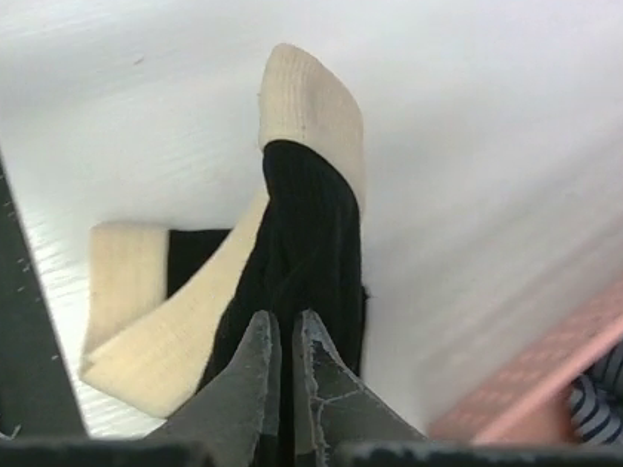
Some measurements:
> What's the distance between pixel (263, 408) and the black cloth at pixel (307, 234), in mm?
around 77 millimeters
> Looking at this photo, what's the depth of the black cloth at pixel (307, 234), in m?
around 0.161 meters
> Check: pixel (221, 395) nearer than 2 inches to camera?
no
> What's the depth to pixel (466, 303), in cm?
around 32.4 centimeters
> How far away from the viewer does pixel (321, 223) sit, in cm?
around 16.4 centimeters
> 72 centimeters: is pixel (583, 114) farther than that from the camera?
no
